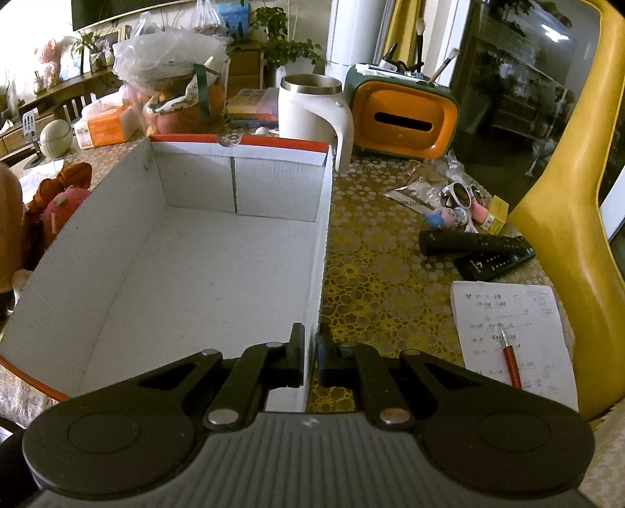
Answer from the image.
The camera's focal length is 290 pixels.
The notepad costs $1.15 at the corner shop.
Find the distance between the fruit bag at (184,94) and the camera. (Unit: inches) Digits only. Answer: 17.1
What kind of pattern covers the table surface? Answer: A floral pattern
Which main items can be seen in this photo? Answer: An open box, a white jug, a plastic bag, a notepad with a pen, remote controls, scissors and a plant are in view.
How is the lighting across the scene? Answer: The upper left is very bright and washed out, while the gripper in the foreground is dark.
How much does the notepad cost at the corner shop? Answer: $1.15
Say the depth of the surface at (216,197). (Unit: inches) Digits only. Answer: 13.4
